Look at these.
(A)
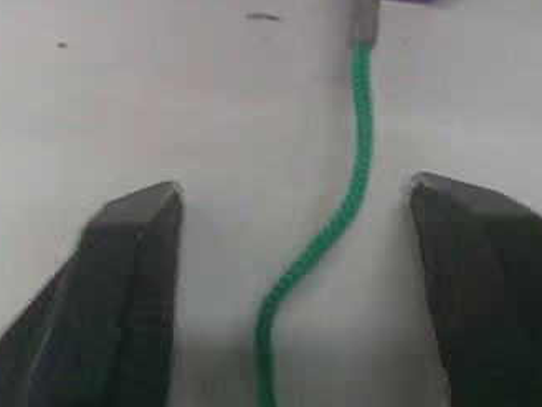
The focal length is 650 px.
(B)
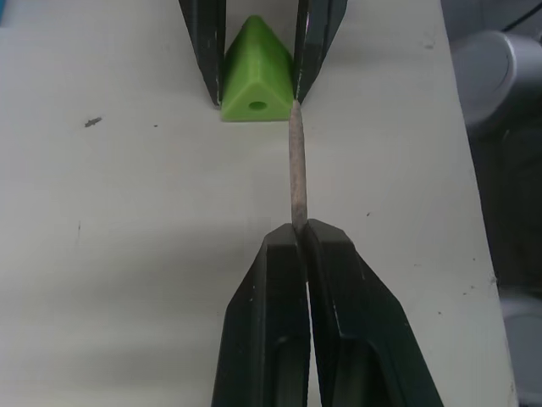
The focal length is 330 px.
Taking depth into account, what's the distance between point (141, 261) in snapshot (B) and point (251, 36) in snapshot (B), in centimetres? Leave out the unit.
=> 9.5
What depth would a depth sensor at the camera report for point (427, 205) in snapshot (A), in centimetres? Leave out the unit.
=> 9.3
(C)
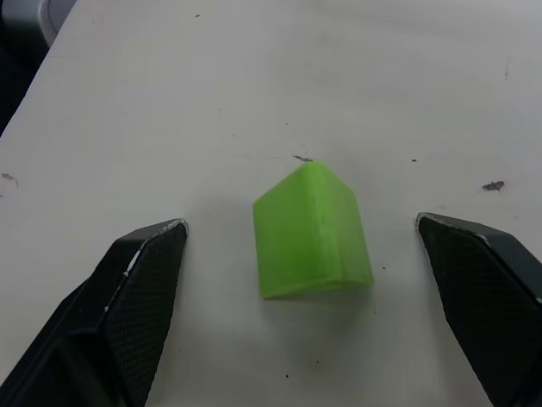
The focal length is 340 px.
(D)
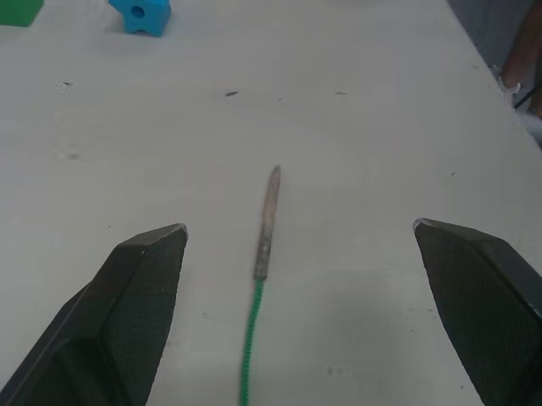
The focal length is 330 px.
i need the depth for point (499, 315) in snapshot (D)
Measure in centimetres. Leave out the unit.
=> 6.5
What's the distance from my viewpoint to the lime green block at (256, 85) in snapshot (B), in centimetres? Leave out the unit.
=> 12.0
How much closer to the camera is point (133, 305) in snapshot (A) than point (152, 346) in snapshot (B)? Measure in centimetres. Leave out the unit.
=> 5.2
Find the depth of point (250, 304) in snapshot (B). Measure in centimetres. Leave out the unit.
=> 6.6
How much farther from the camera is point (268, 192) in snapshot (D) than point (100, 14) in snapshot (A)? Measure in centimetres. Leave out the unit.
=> 2.8
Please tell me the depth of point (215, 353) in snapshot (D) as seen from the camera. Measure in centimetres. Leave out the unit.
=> 10.8
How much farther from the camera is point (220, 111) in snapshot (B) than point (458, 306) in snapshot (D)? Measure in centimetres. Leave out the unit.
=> 6.2
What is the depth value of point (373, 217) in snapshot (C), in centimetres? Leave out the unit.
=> 10.2
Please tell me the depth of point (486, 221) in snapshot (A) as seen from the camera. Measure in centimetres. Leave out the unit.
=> 7.7
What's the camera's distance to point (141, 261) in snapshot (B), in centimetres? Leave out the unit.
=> 12.8
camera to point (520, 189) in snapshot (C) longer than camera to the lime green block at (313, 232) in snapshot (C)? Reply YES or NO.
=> YES
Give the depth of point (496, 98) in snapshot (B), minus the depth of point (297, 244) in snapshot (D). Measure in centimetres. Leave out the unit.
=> 14.7
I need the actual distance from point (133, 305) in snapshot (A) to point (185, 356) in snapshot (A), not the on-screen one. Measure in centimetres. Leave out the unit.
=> 2.6
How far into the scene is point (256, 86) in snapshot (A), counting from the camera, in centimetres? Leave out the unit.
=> 11.1
